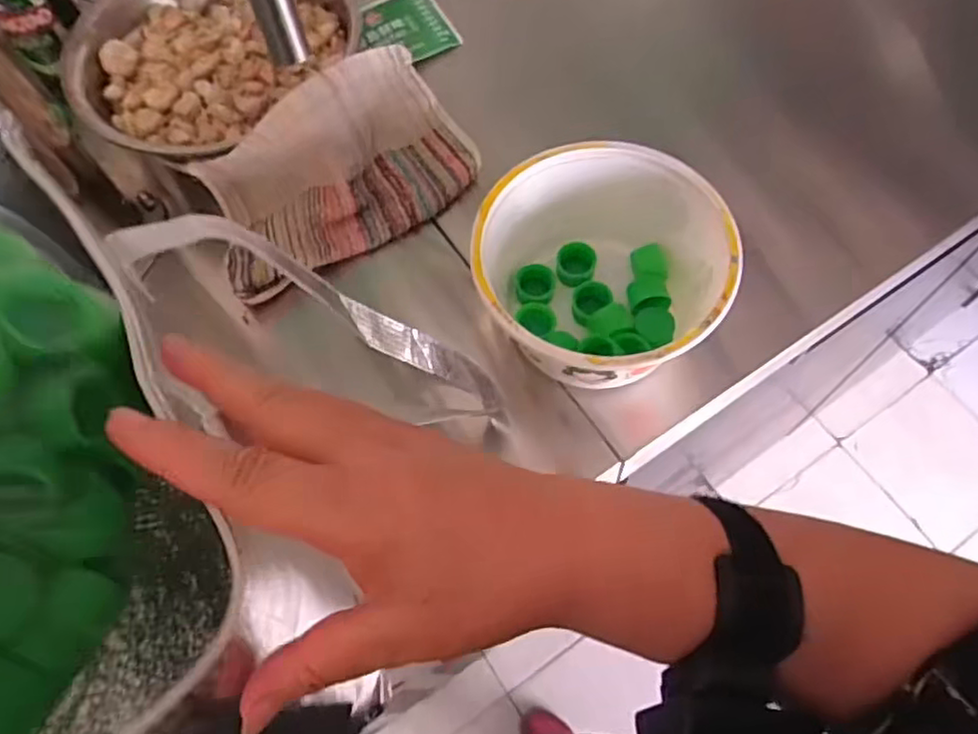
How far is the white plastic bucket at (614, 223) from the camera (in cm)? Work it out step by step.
Endpoints: (470, 264), (744, 264)
Actual size: about 19.5 cm
Size in the image = 744 - 470 = 274 px
Focal length: about 670 px
Depth = focal length * actual size / size in the image = 670 * 19.5 / 274 = 47.7 cm
